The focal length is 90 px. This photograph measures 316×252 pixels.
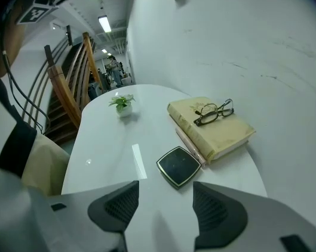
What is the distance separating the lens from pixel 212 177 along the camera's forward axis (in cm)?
13.5

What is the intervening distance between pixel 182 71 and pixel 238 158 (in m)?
0.454

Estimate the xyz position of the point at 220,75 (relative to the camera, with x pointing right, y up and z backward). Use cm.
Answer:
(19.8, 16.8, -24.0)

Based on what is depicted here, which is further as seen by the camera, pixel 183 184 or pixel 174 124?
pixel 174 124

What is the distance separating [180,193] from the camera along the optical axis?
124 mm

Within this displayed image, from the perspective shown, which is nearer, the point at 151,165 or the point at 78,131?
the point at 151,165

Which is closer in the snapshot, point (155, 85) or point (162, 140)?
point (162, 140)

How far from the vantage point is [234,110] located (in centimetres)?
22.0

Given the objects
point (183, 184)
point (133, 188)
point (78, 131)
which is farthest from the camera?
point (78, 131)

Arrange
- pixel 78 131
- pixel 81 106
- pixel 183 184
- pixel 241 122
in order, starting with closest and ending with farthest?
pixel 183 184 → pixel 241 122 → pixel 78 131 → pixel 81 106

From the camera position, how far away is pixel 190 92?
418 mm

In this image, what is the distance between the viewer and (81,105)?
62.84 inches

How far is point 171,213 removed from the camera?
10.0cm

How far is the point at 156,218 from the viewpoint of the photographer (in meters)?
0.097

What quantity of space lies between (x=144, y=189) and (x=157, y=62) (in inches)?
35.11

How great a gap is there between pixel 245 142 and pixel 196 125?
15.2 centimetres

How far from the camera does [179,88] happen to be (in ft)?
1.670

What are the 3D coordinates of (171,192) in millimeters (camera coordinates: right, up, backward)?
(23, -113, -127)

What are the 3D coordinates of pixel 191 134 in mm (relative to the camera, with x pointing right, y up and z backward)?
(74, -16, -190)

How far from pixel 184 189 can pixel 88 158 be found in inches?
9.90

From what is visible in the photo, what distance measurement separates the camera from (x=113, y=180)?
0.501 feet

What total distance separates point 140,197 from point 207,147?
0.148 metres

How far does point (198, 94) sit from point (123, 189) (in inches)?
16.39
